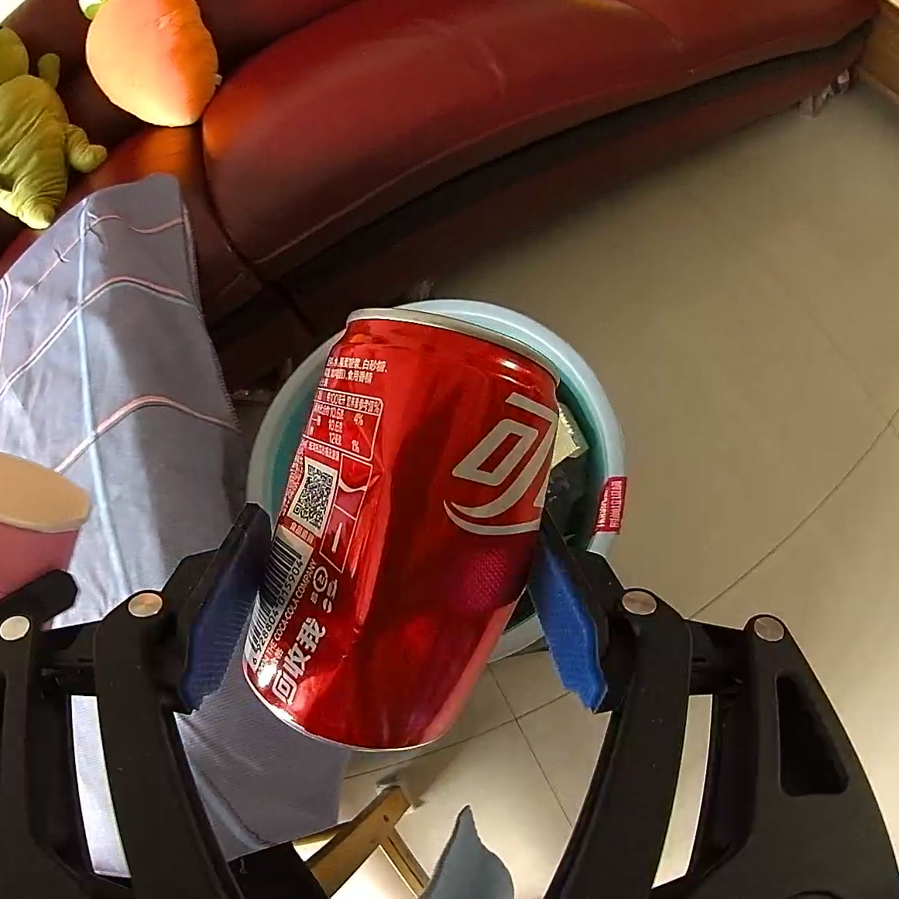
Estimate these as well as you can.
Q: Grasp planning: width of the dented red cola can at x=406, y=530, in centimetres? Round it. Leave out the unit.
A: 5
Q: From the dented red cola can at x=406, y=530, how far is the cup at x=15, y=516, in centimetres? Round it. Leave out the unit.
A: 14
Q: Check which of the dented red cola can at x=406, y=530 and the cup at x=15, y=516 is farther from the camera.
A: cup
